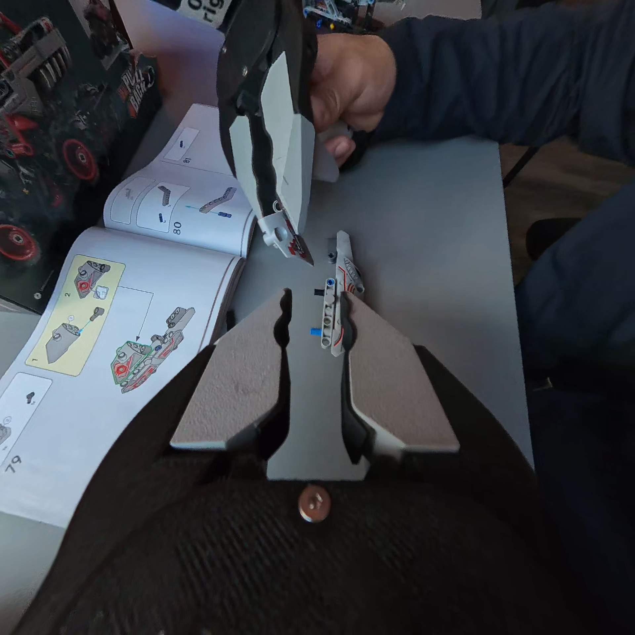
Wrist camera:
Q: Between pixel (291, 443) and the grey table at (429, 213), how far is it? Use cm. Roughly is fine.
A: Roughly 24 centimetres
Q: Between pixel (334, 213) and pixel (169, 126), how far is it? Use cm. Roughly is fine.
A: Roughly 21 centimetres
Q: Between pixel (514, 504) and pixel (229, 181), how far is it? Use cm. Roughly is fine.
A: Roughly 29 centimetres
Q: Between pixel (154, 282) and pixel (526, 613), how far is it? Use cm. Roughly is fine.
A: Roughly 23 centimetres
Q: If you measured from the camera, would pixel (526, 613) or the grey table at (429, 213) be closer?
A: Pixel (526, 613)
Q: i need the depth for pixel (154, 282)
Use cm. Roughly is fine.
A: Roughly 20 centimetres
